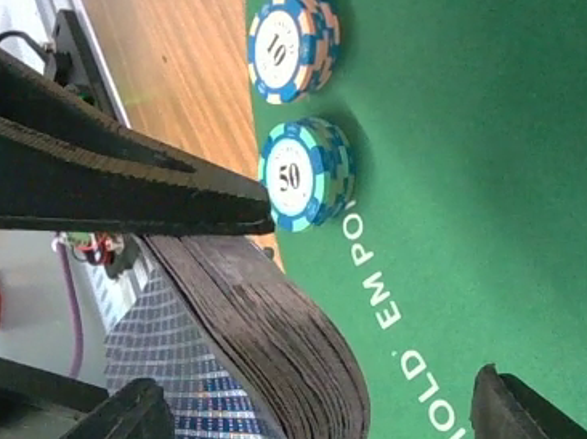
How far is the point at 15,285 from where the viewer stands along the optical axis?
64.6 cm

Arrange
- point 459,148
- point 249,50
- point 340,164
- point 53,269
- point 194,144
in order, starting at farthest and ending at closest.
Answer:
point 53,269 > point 194,144 > point 249,50 > point 340,164 > point 459,148

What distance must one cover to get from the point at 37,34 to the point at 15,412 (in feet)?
1.472

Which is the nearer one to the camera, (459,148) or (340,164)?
(459,148)

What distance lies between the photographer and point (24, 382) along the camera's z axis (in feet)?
0.492

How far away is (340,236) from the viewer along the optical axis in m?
0.235

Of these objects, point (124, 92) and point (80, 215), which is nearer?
point (80, 215)

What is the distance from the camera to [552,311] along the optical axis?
0.547ft

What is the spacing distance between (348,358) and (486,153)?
4.17 inches

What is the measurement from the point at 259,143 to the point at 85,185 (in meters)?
0.181

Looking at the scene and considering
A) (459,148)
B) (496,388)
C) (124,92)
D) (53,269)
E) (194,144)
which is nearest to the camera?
(496,388)

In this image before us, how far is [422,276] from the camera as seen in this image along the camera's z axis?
0.204 m

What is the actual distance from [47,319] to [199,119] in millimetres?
325

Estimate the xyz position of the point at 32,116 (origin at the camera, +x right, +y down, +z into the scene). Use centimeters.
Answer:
(-5.1, -2.0, 12.5)

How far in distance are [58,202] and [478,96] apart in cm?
12.7

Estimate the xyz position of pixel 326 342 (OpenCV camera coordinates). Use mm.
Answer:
(5, 18, 92)

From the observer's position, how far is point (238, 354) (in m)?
0.083

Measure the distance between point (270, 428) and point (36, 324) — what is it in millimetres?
562

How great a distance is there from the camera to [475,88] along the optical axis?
0.180 m

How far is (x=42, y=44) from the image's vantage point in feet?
1.557

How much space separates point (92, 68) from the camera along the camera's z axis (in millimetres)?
426

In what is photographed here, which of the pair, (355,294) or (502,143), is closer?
(502,143)

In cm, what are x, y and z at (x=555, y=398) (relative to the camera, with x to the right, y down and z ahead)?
(7.1, 4.8, 16.8)
